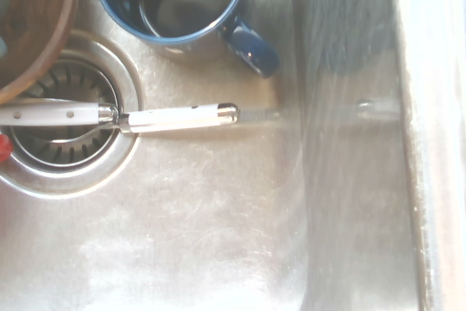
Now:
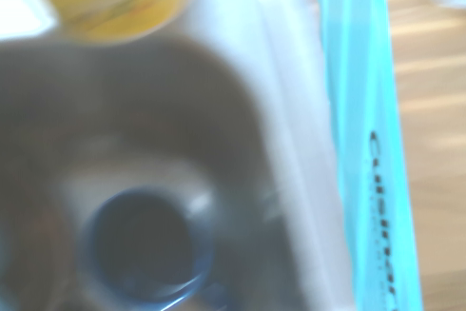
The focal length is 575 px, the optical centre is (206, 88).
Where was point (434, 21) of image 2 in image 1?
out of view
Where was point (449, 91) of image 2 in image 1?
out of view
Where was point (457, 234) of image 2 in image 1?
out of view
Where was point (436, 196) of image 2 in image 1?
out of view
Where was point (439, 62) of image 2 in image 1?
out of view
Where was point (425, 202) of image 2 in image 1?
out of view
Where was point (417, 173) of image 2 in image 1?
out of view
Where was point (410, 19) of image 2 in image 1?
out of view
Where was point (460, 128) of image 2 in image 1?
out of view
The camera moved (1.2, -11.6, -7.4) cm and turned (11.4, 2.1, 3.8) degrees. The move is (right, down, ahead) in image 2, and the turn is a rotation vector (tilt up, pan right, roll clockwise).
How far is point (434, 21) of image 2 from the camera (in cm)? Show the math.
Match in image 1: out of view, so can't triangulate
Depth by eye ≈ 34.1 cm
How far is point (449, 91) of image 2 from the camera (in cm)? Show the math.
Match in image 1: out of view, so can't triangulate
Depth by eye ≈ 32.9 cm
